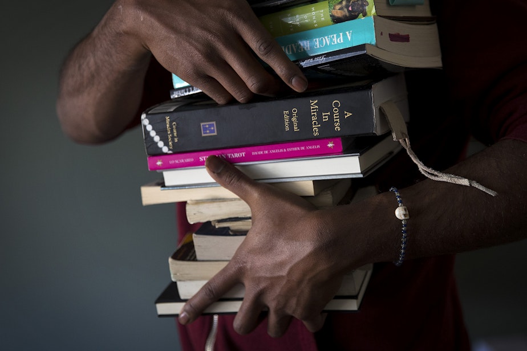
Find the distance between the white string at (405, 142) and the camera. 64.6 centimeters
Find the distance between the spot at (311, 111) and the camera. 63.9 centimeters
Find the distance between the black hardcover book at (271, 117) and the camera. 65.2 centimeters
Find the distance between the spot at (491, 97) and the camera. 69.4 centimeters
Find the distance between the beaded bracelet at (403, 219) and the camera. 63.6 centimeters
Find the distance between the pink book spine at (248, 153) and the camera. 67.7 centimeters
